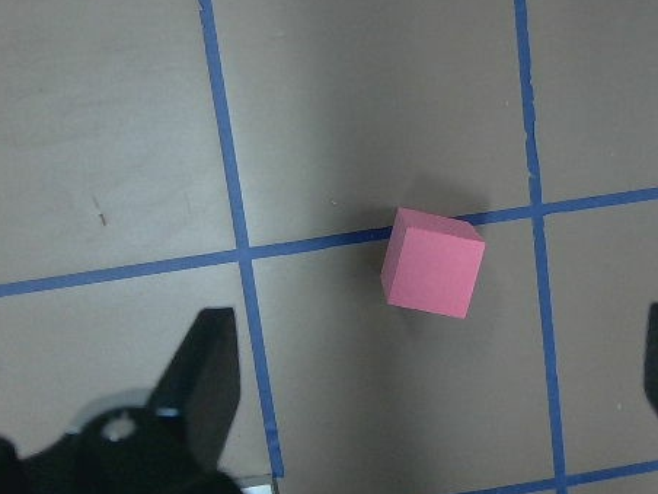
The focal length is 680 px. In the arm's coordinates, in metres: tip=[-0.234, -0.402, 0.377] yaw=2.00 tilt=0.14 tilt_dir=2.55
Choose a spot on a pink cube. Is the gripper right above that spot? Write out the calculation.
Pink cube: at (435, 251)
Spot straight below the gripper: (358, 141)
Gap right in the image ≈ 0.050 m
Gap up in the image ≈ -0.073 m
Image right, in the arm's axes = (cos(yaw), sin(yaw)) = (cos(2.00), sin(2.00)) = (-0.416, 0.909)
Image up, in the arm's axes = (-sin(yaw), cos(yaw)) = (-0.909, -0.416)
Move = gap right * image right + gap up * image up = 0.050 * (-0.416, 0.909) + (-0.073) * (-0.909, -0.416) = (0.046, 0.076) m
Goal = tip + move = (-0.234, -0.402) + (0.046, 0.076) = (-0.188, -0.326) m
Distance to move = sqrt(0.046^2 + 0.076^2) = 0.089 m
Lined up (within 0.02 m)? 0.089 >= 0.02, so no
